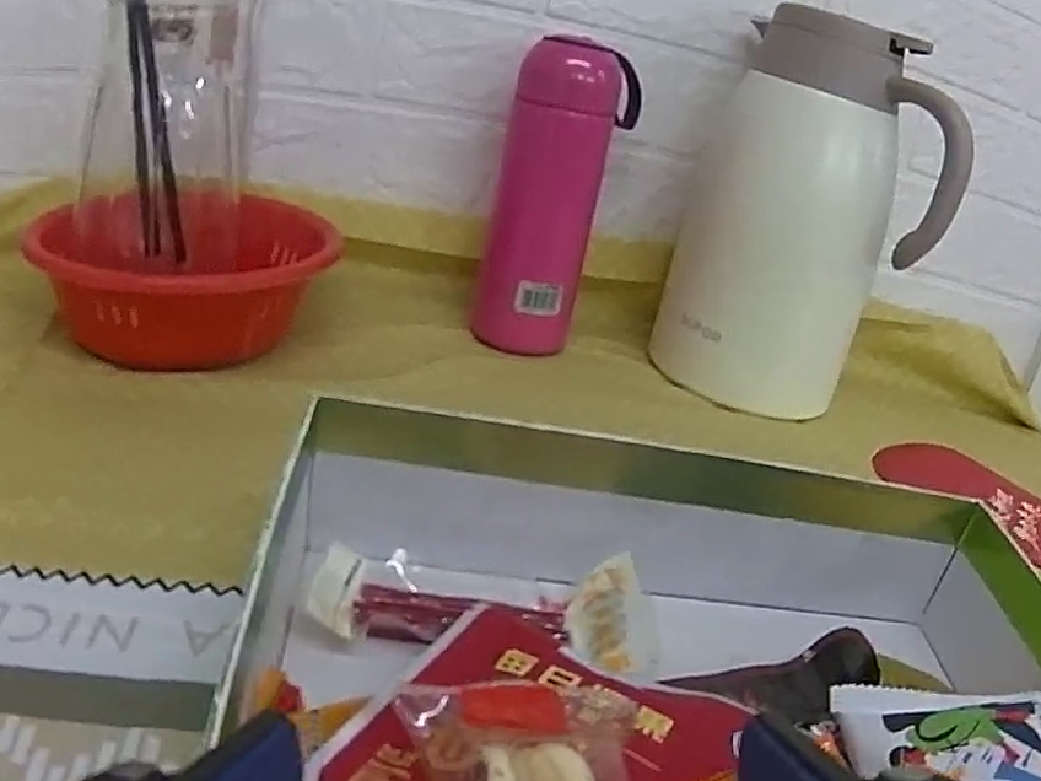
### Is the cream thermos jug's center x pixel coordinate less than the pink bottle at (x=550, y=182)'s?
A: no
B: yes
A: no

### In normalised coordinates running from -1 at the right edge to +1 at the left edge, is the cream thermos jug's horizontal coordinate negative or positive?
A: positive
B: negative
B: negative

